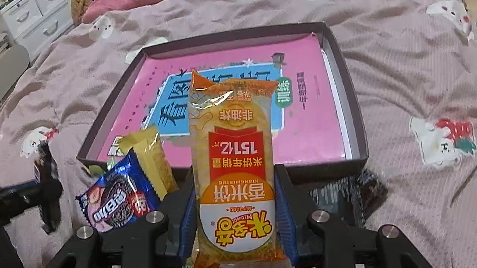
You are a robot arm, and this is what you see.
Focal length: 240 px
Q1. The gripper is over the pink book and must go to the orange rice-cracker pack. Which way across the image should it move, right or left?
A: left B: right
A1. A: left

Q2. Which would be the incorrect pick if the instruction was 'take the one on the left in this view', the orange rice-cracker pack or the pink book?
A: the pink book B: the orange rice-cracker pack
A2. A: the pink book

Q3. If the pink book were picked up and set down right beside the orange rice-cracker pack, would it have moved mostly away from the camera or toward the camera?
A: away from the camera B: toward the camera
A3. B: toward the camera

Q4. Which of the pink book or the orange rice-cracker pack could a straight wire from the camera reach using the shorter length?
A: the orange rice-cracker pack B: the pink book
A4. A: the orange rice-cracker pack

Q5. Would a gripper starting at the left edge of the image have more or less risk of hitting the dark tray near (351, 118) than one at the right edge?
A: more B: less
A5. B: less

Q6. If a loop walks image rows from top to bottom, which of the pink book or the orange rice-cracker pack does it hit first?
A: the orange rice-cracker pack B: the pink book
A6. B: the pink book

